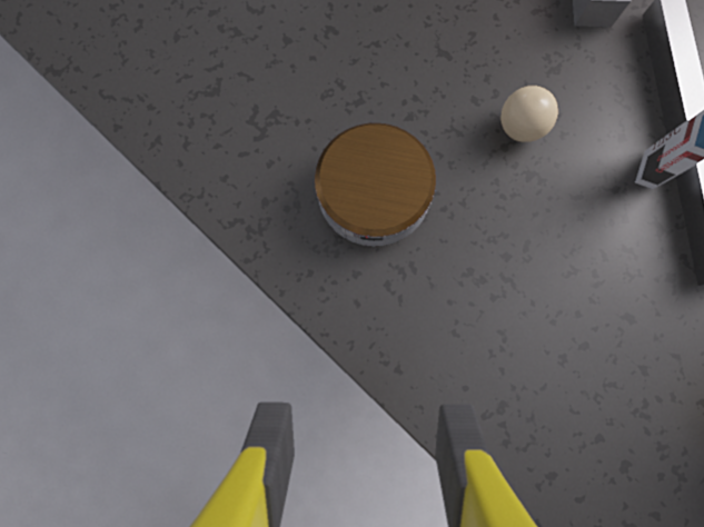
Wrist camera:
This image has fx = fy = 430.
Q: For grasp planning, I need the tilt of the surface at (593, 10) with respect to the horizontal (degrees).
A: Approx. 90 deg.
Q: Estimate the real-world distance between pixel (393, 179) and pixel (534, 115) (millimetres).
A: Approx. 112 mm.
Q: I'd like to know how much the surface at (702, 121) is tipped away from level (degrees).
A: Approx. 90 deg.
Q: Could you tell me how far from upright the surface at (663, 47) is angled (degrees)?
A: Approx. 0 deg.
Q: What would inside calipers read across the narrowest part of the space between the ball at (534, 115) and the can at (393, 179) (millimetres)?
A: Approx. 66 mm.
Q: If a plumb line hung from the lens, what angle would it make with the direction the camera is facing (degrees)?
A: Approx. 12 deg.
